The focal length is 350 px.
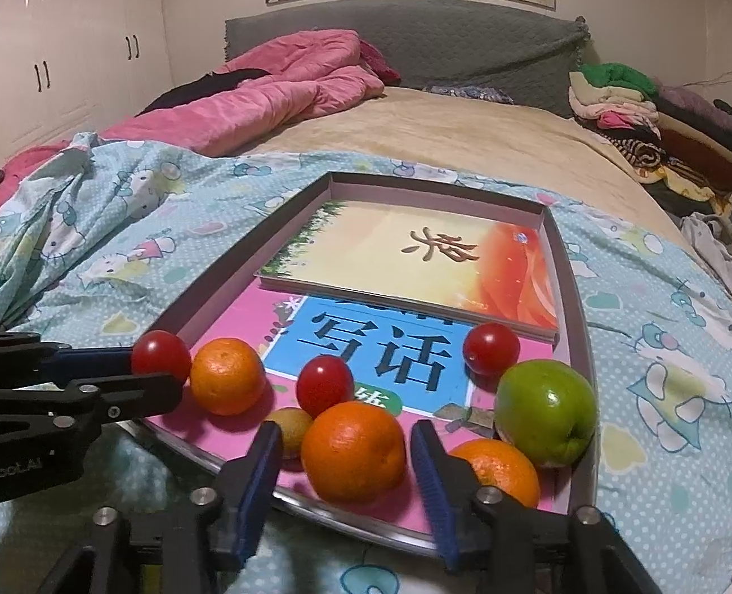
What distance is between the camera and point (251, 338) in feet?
0.650

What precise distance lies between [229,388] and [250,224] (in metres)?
0.210

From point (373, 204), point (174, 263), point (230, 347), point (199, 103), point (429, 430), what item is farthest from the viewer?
point (199, 103)

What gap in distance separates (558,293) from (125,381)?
253 mm

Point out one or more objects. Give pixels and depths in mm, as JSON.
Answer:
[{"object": "green apple", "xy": [548, 419], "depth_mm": 108}, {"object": "pink book", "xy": [241, 312], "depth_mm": 218}, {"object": "small yellowish fruit", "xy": [294, 427], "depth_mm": 131}]

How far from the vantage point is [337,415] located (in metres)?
0.109

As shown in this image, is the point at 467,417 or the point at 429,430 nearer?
the point at 429,430

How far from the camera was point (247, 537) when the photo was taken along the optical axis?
0.201ft

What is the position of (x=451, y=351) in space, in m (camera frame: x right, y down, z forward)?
(0.048, 0.030, 0.187)

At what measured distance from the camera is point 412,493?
0.406ft

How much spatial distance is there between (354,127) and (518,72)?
139.8 cm

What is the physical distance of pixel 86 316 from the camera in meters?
0.221

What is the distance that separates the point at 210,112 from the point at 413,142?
0.386 m

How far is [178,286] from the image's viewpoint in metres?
0.238

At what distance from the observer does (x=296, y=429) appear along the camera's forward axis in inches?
5.16

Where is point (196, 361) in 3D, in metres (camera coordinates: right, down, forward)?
(-0.080, 0.029, 0.147)

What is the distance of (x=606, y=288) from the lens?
23.6 centimetres

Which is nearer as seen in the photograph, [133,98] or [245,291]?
[245,291]
